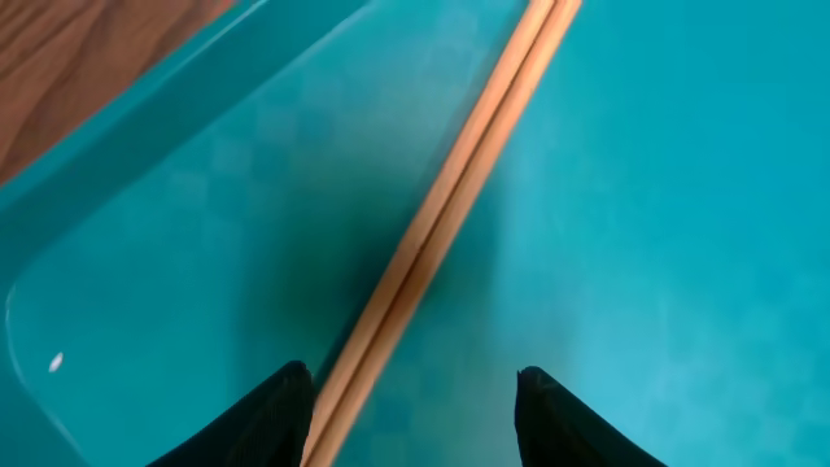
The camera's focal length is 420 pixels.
In the plane normal to the approach direction, the tool must move to align with the teal tray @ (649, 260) by 7.6 cm to the right and 0.5 cm up.
The side-to-side move that centers the gripper on the chopsticks is 1.0 cm to the right.
To line up on the chopsticks, the camera view shows the gripper should go up.
